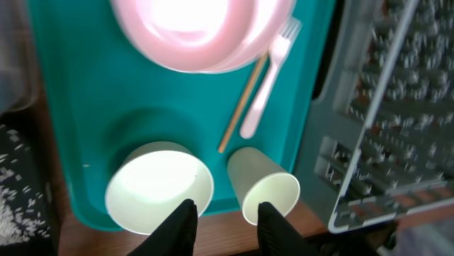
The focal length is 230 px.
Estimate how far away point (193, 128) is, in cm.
29.1
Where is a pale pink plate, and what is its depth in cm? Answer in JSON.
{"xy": [186, 35], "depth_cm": 23.9}
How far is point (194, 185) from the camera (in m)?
0.313
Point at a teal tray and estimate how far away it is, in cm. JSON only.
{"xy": [126, 103], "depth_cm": 25.3}
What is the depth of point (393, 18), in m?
0.214
